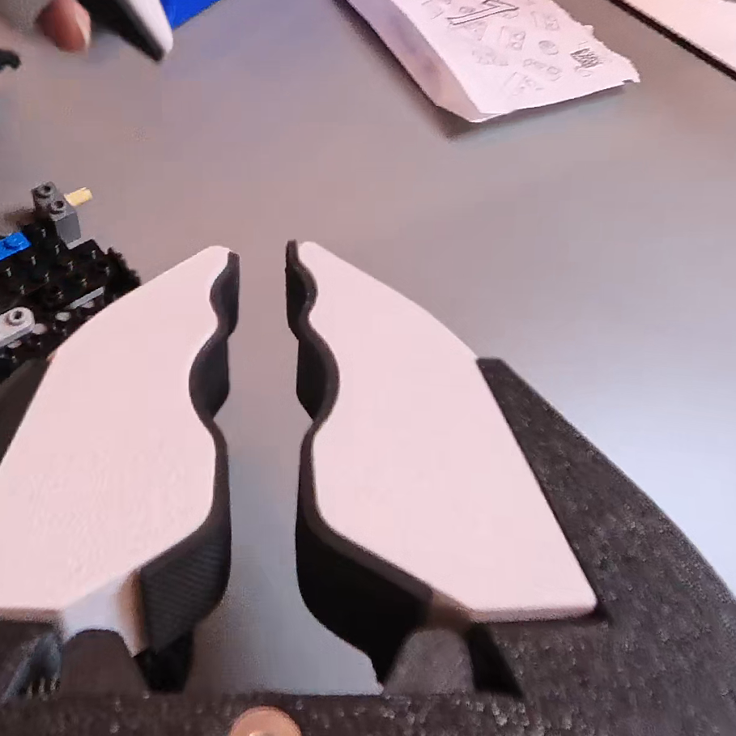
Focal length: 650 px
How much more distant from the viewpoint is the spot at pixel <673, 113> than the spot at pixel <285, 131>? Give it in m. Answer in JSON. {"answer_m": 0.055}
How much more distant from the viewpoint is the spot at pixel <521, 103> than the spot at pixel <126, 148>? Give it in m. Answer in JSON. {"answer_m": 0.042}
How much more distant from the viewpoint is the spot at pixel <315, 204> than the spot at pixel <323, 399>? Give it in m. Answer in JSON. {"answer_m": 0.128}
